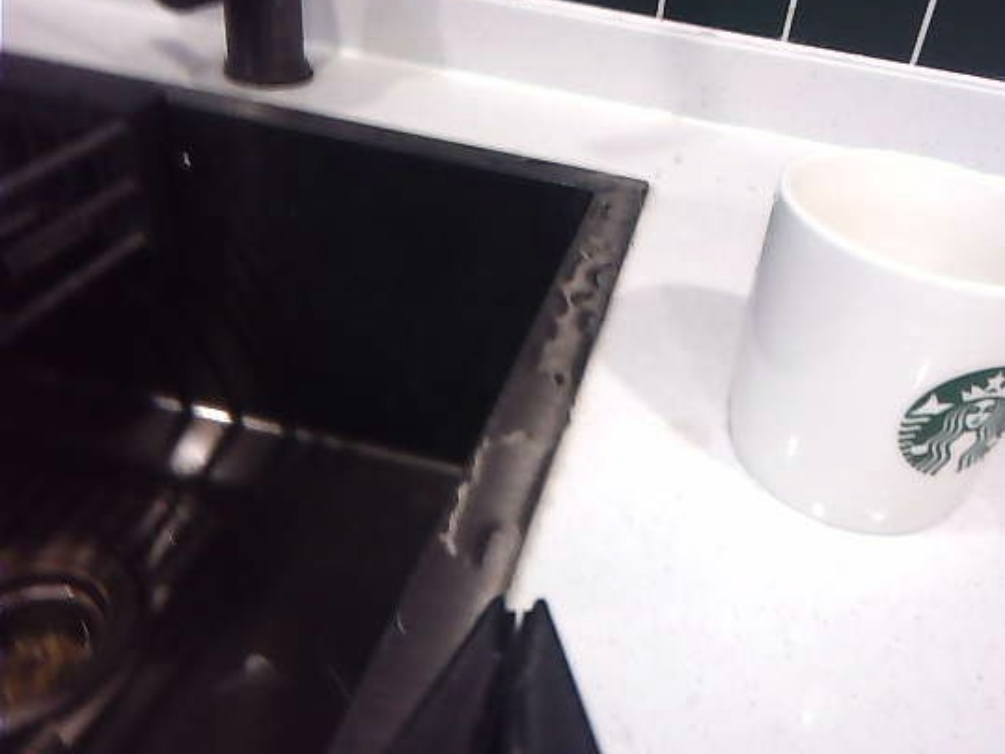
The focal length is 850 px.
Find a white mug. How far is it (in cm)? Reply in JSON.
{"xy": [925, 301], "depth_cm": 20.8}
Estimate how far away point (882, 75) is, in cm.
50.0
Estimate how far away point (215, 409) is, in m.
0.533
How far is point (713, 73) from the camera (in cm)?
51.7
